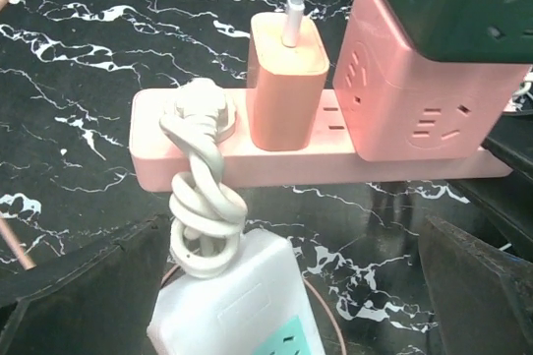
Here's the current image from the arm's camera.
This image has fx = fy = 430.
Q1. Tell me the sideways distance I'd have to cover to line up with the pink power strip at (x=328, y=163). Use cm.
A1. Right 1.6 cm.

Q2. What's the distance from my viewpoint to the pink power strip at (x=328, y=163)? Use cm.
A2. 19.1 cm.

